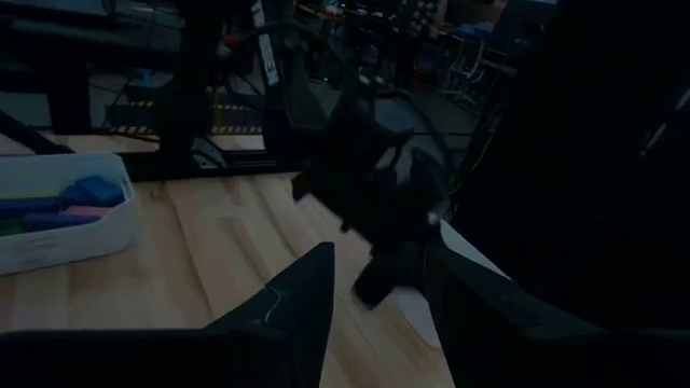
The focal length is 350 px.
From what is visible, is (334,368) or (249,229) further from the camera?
(249,229)

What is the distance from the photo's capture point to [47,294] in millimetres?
388

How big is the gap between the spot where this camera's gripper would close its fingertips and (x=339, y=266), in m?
0.449

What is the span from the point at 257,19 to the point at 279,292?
0.364 meters

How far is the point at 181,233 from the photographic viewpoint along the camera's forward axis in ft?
1.717

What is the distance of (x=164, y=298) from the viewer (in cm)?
42.3

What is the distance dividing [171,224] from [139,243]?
0.185 feet

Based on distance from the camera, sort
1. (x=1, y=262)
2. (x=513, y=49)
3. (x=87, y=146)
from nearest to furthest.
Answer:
(x=1, y=262), (x=87, y=146), (x=513, y=49)

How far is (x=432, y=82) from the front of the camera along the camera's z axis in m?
5.407

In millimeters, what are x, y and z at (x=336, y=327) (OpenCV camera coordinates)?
(-14, 170, 451)

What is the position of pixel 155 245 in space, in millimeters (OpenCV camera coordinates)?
(-269, 70, 490)

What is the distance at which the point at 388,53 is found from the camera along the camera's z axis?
4.726m

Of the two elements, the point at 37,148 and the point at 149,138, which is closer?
the point at 37,148

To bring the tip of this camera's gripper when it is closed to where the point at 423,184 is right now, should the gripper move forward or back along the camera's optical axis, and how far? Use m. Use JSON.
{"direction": "forward", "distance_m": 0.216}

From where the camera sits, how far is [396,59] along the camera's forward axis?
4775 millimetres

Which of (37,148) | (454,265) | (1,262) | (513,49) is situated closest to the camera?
(454,265)

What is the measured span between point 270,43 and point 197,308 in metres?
0.317

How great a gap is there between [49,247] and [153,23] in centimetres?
80.9

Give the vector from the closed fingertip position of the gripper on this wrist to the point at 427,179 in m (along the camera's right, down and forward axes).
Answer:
(0.062, -0.033, 0.213)

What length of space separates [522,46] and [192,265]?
3.027 m

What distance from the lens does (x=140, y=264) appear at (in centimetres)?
45.6

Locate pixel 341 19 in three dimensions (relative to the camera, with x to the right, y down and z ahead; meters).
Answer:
(-0.088, -2.270, 4.529)

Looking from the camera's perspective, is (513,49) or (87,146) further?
(513,49)

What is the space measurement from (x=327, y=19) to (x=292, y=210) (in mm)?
4583

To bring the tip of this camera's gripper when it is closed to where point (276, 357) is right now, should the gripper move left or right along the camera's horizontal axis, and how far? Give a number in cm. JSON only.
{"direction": "left", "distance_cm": 2.1}

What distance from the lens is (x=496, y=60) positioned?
293.2cm

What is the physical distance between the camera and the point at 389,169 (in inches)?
12.89
